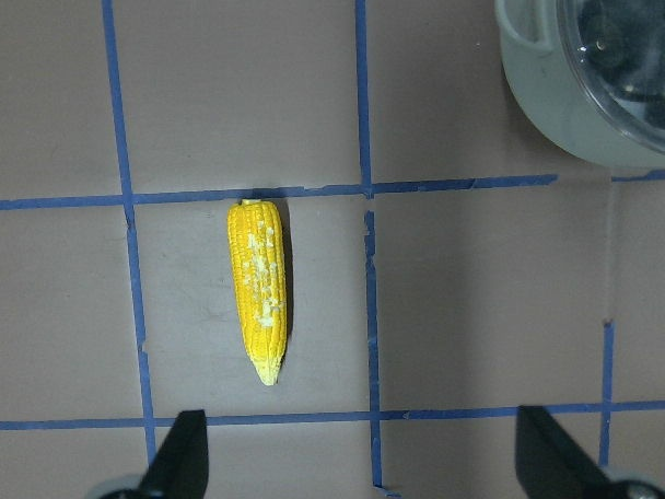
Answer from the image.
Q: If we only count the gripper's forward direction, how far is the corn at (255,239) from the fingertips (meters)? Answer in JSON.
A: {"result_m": 0.300}
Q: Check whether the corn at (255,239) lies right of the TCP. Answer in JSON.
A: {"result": false}
